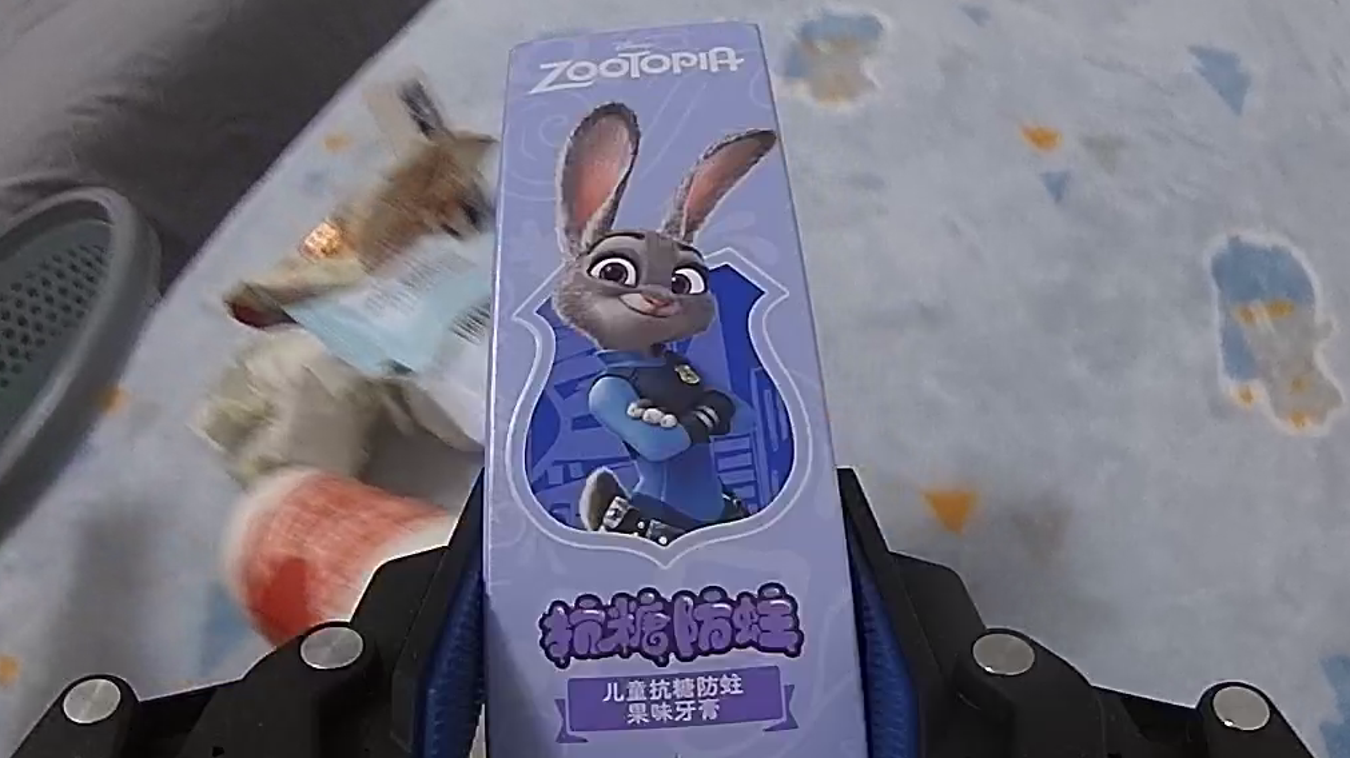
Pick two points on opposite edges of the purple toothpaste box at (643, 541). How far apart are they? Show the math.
Physical size: about 4.3 cm
Edge pixels: (484, 550), (842, 532)
Size in pixels = sqrt((842 - 484)^2 + (550 - 532)^2) = 358 px
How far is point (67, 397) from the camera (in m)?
0.29
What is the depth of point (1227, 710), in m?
0.06
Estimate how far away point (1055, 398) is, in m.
0.23
